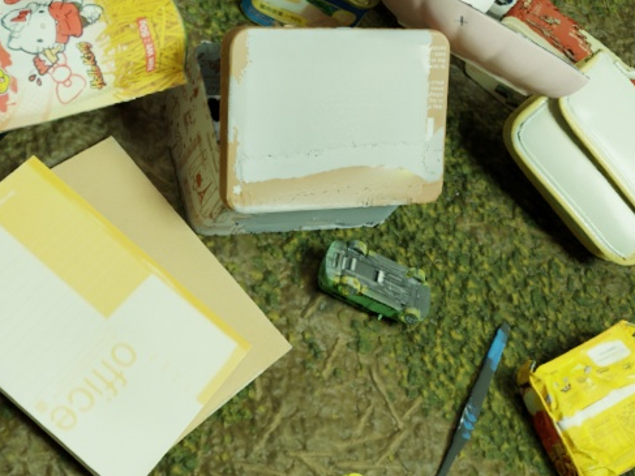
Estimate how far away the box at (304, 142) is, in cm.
88.6
